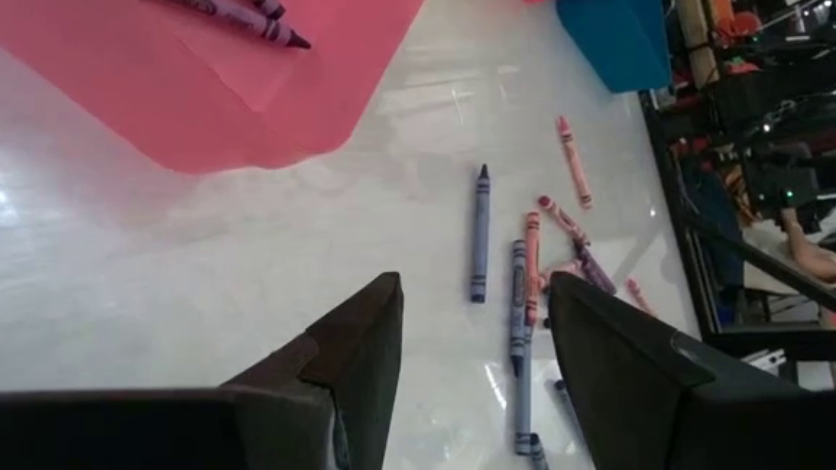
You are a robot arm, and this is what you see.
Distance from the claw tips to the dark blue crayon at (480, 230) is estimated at 190mm.
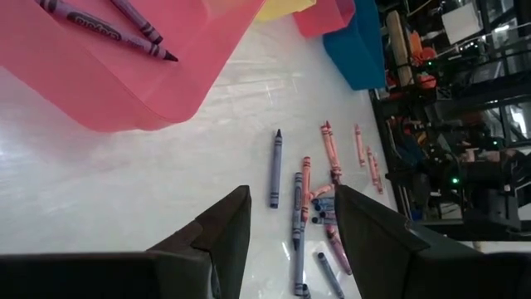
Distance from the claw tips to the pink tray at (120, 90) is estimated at 83mm.
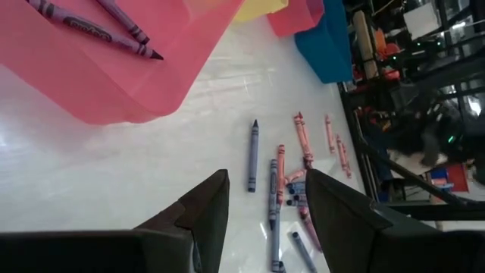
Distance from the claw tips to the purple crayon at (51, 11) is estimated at 160mm.
